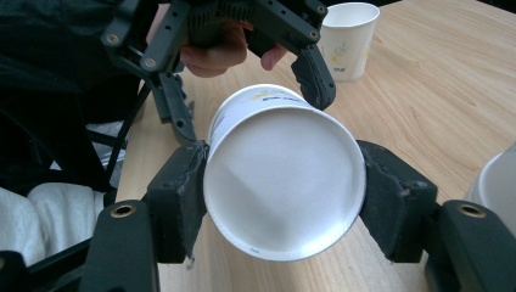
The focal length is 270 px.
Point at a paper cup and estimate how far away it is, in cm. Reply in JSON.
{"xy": [285, 170], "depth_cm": 7.9}
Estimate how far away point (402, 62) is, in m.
0.366
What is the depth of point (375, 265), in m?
0.197
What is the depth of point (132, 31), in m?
0.139
